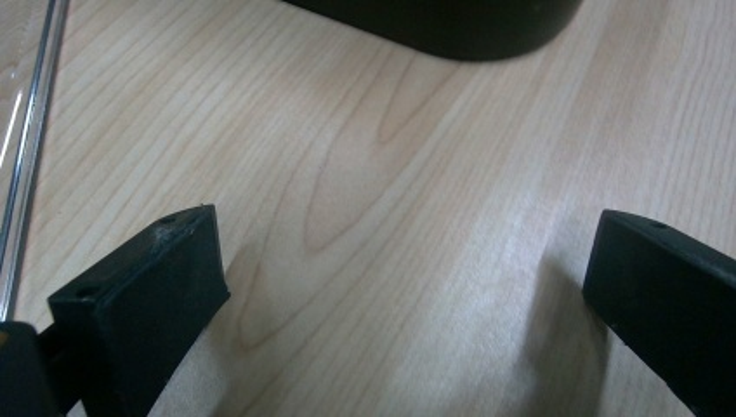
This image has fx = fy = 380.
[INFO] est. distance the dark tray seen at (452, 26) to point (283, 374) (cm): 10.8
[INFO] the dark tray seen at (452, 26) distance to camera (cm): 11.5
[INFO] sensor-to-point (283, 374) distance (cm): 8.7
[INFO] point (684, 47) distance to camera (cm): 12.9
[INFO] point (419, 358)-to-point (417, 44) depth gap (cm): 3.7
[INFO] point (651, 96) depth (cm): 12.1
